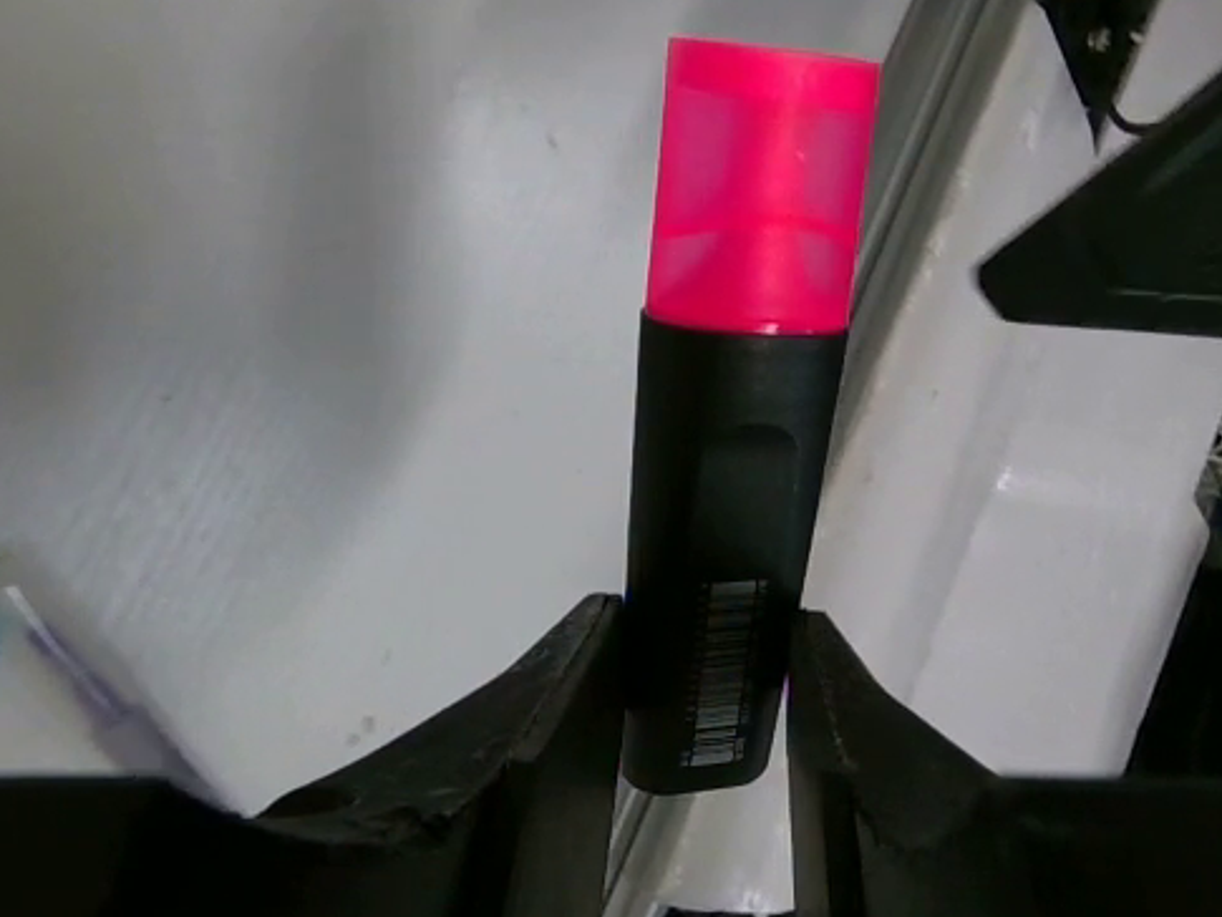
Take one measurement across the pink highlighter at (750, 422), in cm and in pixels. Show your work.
True size ≈ 2.6 cm
Edge pixels: (635, 411), (830, 431)
Size in pixels = sqrt((830 - 635)^2 + (431 - 411)^2) = 196 px
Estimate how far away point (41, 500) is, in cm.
19.2
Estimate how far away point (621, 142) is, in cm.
28.0
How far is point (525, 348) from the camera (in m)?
0.272
